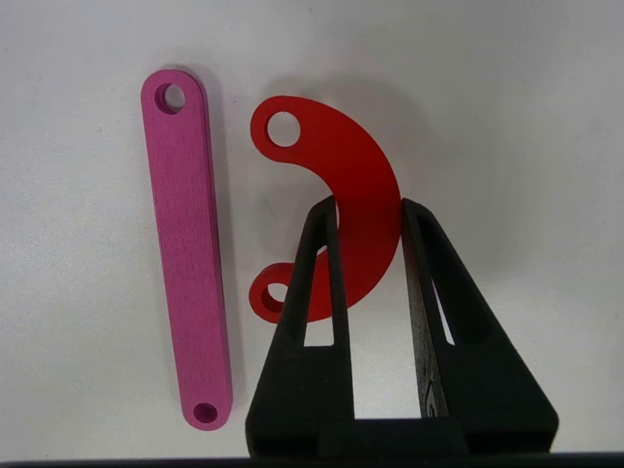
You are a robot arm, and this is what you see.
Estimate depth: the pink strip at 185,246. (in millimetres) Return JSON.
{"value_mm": 143}

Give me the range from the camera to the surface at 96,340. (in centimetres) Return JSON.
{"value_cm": 16.2}

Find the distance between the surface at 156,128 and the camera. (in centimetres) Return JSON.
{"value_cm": 13.3}

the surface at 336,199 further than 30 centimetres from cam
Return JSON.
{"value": false}

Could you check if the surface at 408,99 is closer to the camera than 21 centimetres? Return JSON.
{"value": true}

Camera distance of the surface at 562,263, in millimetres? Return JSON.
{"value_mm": 143}

